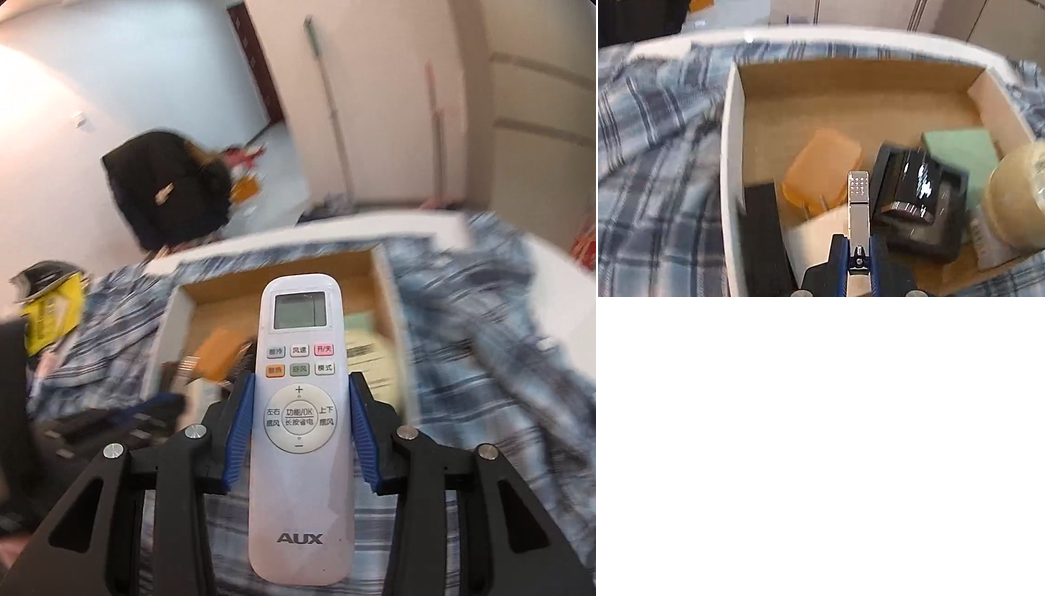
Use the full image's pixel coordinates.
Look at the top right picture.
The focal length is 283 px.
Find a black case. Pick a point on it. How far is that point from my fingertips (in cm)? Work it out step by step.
Where the fingertips would meet: pixel (857, 243), depth ~ 13.1 cm
Black case: pixel (919, 202), depth ~ 15.7 cm
Ahead = object depth - fingertip depth = 15.7 - 13.1 = 2.6 cm
Right of the fingertips ~ 3.5 cm
Down from the fingertips ~ -1.6 cm
Distance = sqrt(ahead**2 + right**2 + down**2) = sqrt(2.6**2 + 3.5**2 + (-1.6)**2) = 4.6 cm
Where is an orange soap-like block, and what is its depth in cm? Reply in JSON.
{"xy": [822, 171], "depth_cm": 18.2}
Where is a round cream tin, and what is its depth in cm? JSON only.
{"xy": [1037, 193], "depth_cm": 14.2}
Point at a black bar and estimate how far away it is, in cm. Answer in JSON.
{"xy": [763, 228], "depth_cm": 14.2}
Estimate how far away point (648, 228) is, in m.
0.149
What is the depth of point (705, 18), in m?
1.545
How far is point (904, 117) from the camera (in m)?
0.246
